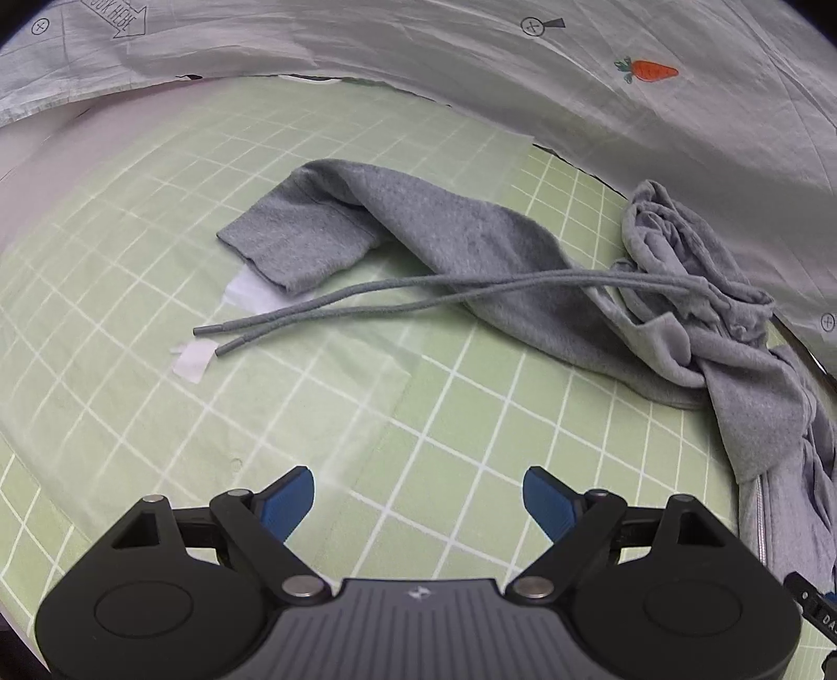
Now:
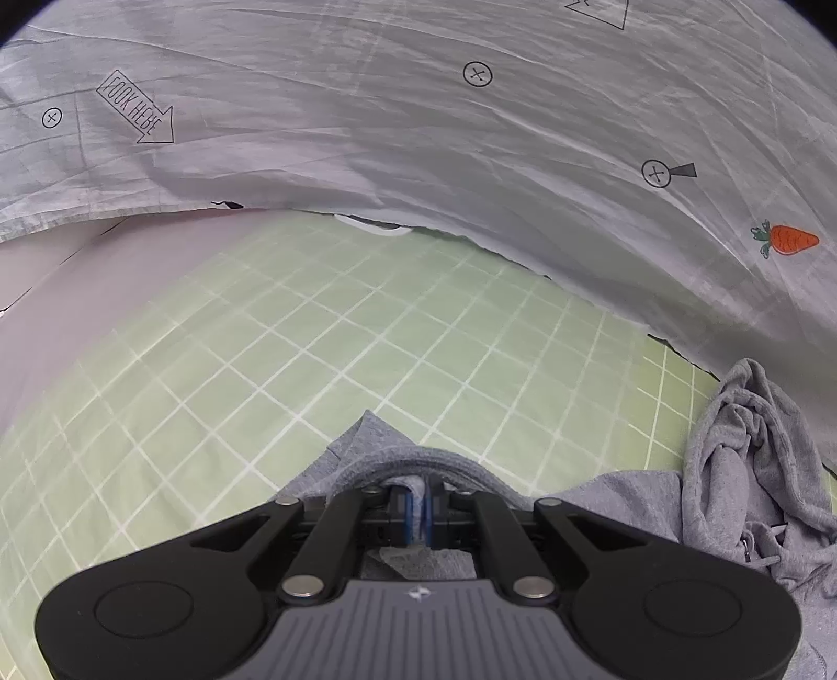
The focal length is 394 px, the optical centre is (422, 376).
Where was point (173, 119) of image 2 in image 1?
[147, 15]
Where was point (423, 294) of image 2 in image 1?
[348, 113]
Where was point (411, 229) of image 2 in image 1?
[340, 79]
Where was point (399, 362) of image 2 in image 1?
[330, 145]
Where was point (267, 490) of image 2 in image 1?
[231, 212]
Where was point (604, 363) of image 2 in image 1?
[493, 154]
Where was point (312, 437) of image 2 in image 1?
[266, 182]
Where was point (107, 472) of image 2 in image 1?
[101, 233]
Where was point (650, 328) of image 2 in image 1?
[536, 139]
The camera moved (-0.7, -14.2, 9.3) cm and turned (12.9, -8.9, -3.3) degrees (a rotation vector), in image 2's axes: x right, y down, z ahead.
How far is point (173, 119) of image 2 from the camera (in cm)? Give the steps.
Same point in image 1: (147, 15)
Lens distortion: too large to triangulate
Depth: about 33.0 cm
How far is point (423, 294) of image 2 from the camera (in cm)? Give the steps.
Same point in image 1: (348, 113)
Lens distortion: too large to triangulate
Depth: about 35.0 cm
